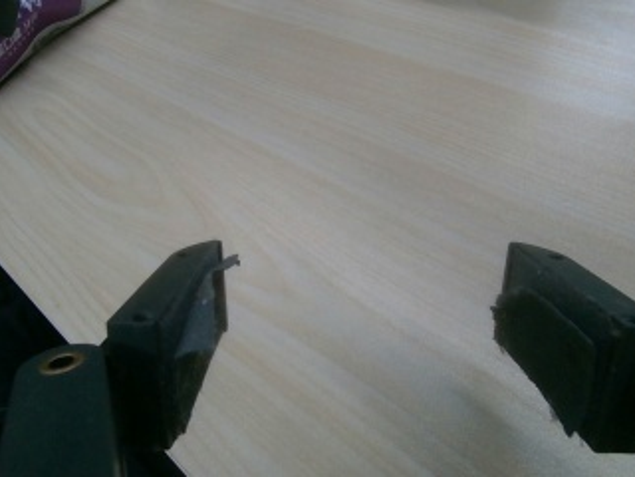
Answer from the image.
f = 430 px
Of the spot at (x=129, y=173) and the spot at (x=538, y=165), the camera is farther from the spot at (x=129, y=173).
Comparing the spot at (x=233, y=112) and the spot at (x=171, y=249), the smaller distance from the camera belongs to the spot at (x=171, y=249).
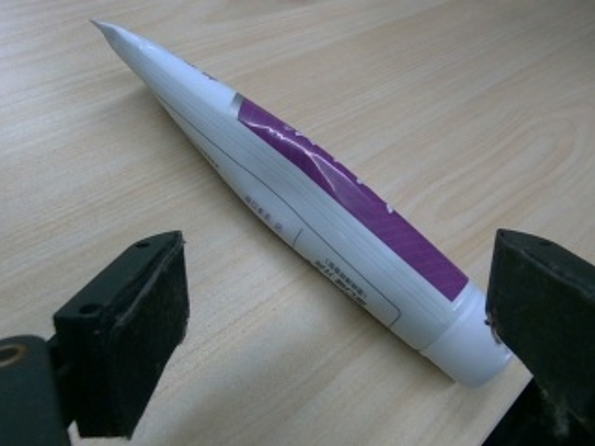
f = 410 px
Of the spot at (x=421, y=110) and the spot at (x=311, y=225), the camera is farther from the spot at (x=421, y=110).
Comparing the spot at (x=547, y=179) and the spot at (x=443, y=359), the smaller distance from the camera belongs to the spot at (x=443, y=359).
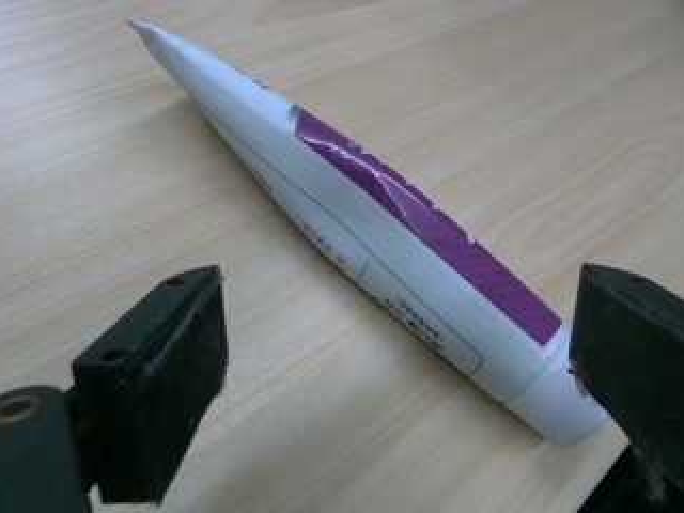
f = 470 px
Of the spot at (x=95, y=467) and the spot at (x=537, y=201), the camera is farther from the spot at (x=537, y=201).
Comparing the spot at (x=635, y=45) and the spot at (x=479, y=268), the smaller distance from the camera belongs to the spot at (x=479, y=268).
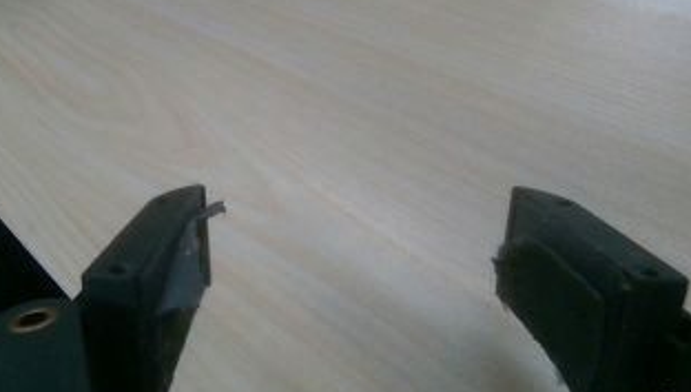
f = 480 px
Of the spot at (x=532, y=164) and the spot at (x=260, y=49), the camera is farther from the spot at (x=260, y=49).
Comparing the spot at (x=71, y=98) and the spot at (x=368, y=368), the smaller distance from the camera belongs to the spot at (x=368, y=368).
